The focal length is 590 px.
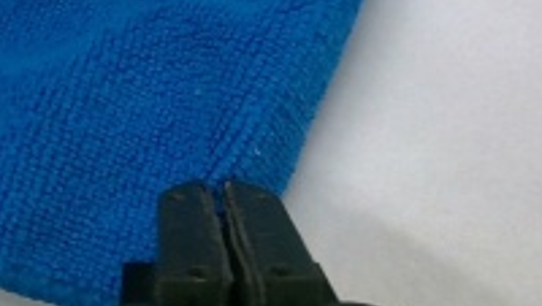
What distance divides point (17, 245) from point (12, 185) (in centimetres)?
1.2

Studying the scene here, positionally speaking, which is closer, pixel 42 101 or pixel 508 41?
pixel 42 101

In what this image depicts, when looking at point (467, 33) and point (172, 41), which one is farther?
point (467, 33)

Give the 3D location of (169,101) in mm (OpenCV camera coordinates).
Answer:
(-19, -10, 109)

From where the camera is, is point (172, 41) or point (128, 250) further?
point (172, 41)

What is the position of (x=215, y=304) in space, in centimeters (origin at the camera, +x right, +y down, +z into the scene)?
(-0.7, 1.8, 6.9)

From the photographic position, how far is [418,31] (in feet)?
0.462

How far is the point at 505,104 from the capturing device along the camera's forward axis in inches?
5.00

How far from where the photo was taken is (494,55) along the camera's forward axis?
0.134 metres

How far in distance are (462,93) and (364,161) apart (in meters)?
0.025

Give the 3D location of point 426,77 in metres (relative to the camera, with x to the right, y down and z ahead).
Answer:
(0.032, -0.016, 0.134)

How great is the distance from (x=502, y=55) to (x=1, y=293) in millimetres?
118

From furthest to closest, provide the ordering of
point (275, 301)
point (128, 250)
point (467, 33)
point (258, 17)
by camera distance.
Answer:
point (467, 33)
point (258, 17)
point (128, 250)
point (275, 301)

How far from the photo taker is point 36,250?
0.094m

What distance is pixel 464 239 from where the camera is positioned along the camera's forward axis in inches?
4.44

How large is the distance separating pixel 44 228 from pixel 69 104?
0.028m

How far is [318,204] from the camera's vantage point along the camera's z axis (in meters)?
0.120

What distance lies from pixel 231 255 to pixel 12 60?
0.290ft

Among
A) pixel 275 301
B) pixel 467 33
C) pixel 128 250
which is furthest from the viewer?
pixel 467 33

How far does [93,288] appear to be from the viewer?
0.092 m

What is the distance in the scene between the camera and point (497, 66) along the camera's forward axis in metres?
0.132

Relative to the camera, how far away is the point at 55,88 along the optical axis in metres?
0.117
